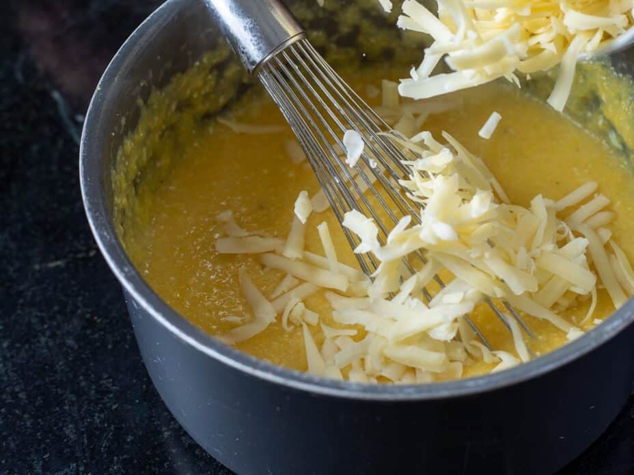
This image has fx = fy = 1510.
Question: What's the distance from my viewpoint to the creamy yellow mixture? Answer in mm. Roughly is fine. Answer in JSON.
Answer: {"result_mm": 550}

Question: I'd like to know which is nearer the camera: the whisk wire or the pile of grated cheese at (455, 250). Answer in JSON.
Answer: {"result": "pile of grated cheese"}

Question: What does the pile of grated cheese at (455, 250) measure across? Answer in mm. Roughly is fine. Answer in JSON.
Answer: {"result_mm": 120}

